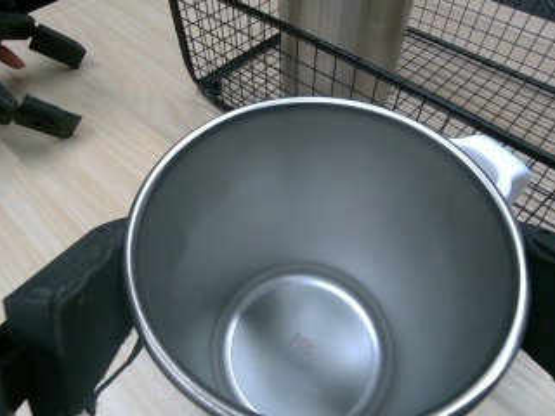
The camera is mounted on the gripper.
**Question:** What's the camera's distance to the spot at x=481, y=35, in cm? Roughly is fine.
**Answer:** approximately 37 centimetres

**Question:** What's the camera's distance to the steel cup at x=323, y=286, in cm? Roughly is fine.
**Answer:** approximately 12 centimetres

**Question:** What's the camera's distance to the spot at x=533, y=378, in cm? Roughly is fine.
**Answer:** approximately 19 centimetres

**Question:** What's the camera's distance to the spot at x=0, y=80, in cm? Roughly is fine.
**Answer:** approximately 35 centimetres

